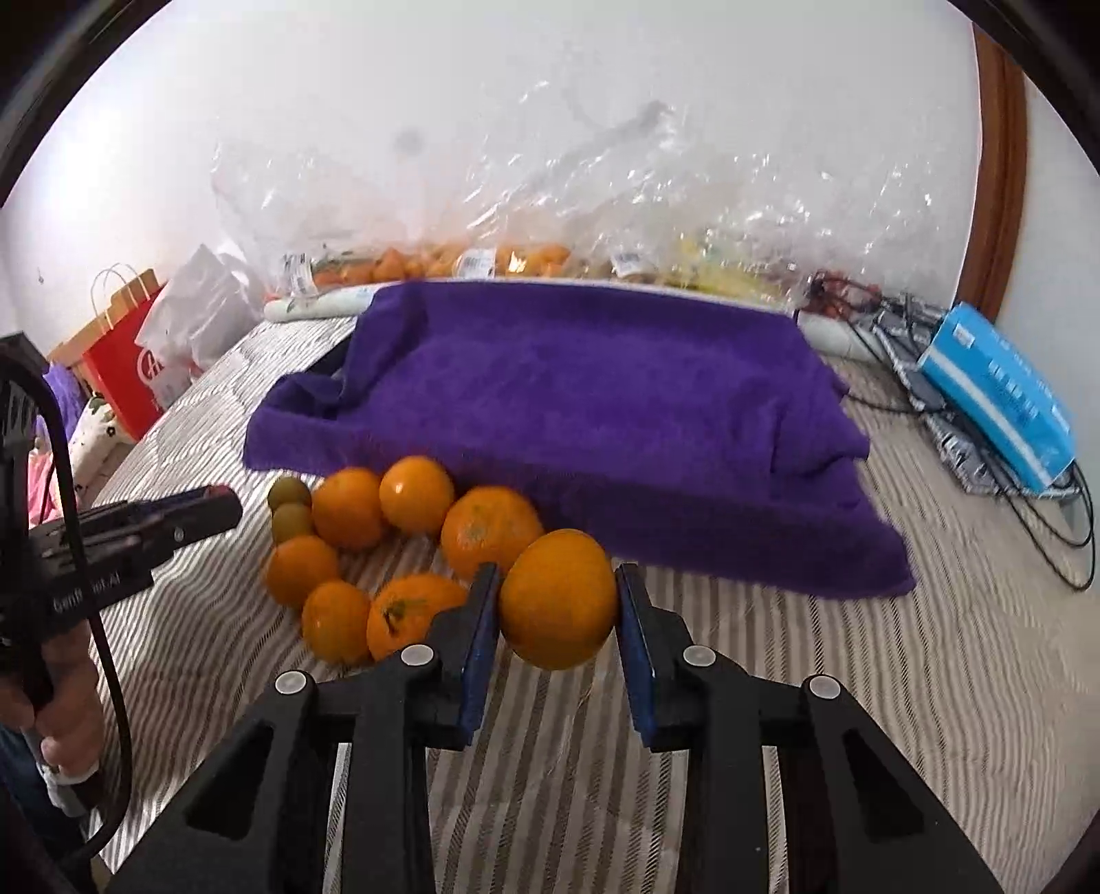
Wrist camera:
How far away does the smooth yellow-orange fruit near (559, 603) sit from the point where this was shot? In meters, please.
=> approx. 0.096 m
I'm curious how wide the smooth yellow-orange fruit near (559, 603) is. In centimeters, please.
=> approx. 2.9 cm
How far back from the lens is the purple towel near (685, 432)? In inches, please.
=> approx. 9.1 in
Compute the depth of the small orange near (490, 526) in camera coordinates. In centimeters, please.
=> approx. 16.0 cm
